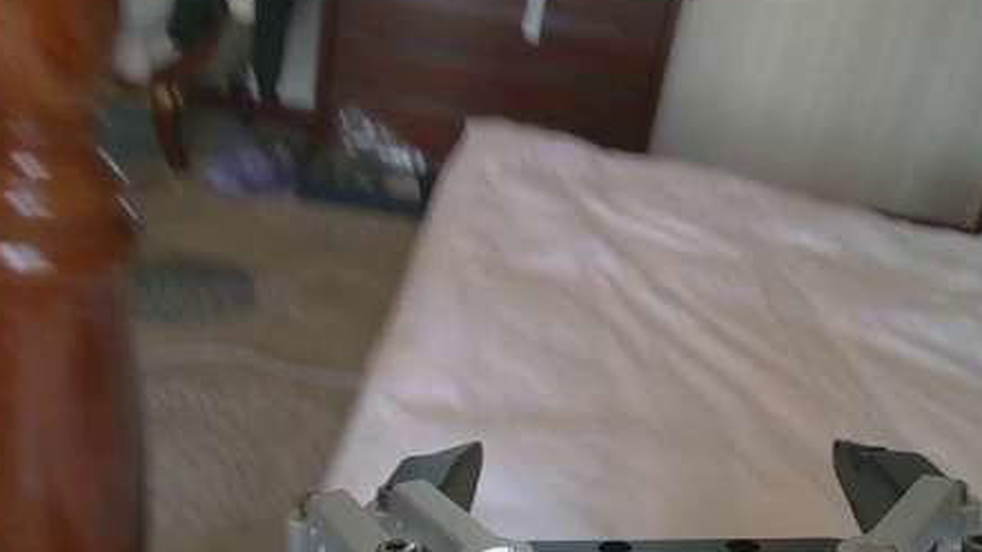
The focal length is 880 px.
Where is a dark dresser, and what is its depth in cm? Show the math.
Pixel: (428, 52)
Edge pixels: (324, 19), (657, 93)
Apparent size = √((657 - 324)² + (93 - 19)²) = 341 px
Physical size ≈ 113.7 cm
Distance from the camera = focal length × physical size / apparent size = 880 × 113.7 / 341 = 293.4 cm
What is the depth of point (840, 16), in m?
3.469
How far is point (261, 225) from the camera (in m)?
2.524
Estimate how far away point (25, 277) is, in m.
0.441
